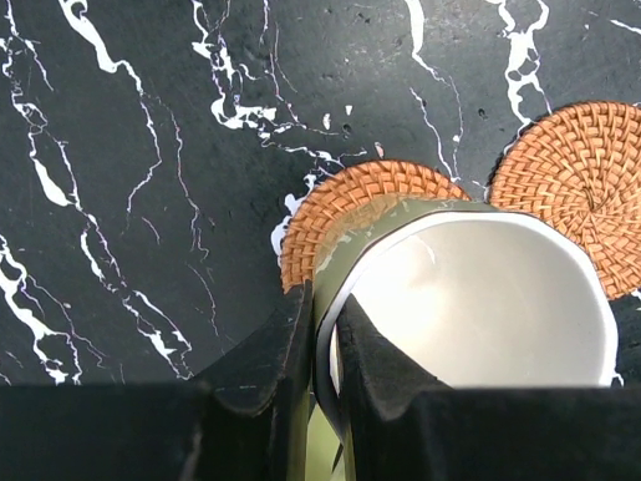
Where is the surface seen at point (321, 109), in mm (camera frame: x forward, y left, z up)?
(233, -1, 63)

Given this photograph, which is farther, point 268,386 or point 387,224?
point 387,224

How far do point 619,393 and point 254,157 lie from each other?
8.70 inches

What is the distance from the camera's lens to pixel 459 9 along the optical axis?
0.716 ft

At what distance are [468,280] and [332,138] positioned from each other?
10.1cm

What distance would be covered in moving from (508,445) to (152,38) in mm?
245

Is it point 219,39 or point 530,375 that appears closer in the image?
point 530,375

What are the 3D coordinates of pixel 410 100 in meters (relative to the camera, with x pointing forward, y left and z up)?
(0.230, -0.042, 0.066)

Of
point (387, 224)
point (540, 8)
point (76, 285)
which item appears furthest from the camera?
point (76, 285)

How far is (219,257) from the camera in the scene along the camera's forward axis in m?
0.26

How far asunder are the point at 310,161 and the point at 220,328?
10.2 centimetres

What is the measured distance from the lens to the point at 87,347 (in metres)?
0.27

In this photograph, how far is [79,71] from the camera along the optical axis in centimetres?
23.7

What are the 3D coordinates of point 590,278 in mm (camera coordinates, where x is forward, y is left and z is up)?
(129, -73, -10)

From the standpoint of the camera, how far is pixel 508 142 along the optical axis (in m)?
0.23

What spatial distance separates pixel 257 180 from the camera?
0.24 metres

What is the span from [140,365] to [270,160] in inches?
5.43

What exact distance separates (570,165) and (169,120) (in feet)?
0.63

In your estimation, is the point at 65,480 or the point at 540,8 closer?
the point at 65,480

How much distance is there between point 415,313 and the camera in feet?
0.61

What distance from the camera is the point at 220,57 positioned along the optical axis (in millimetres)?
231

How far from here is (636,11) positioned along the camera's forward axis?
0.21m

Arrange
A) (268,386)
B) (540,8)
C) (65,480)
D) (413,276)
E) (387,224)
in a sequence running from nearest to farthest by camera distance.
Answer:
(65,480) < (268,386) < (387,224) < (413,276) < (540,8)
